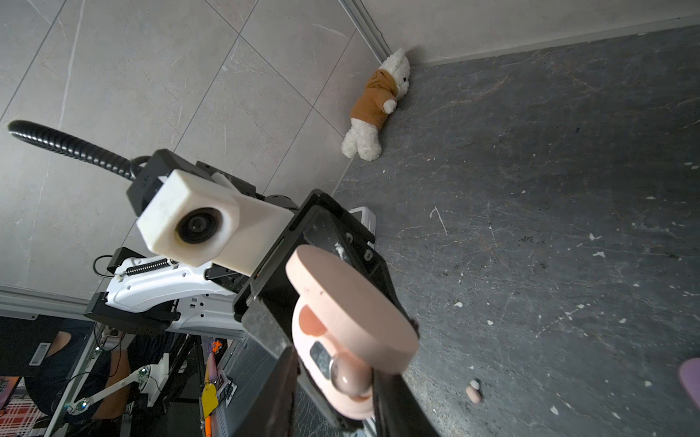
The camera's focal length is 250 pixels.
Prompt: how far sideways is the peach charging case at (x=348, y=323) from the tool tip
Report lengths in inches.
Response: right: 0.2

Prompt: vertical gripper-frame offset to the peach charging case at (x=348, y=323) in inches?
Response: up: 1.0

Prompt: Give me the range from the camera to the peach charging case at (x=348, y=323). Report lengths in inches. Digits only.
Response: 3.0

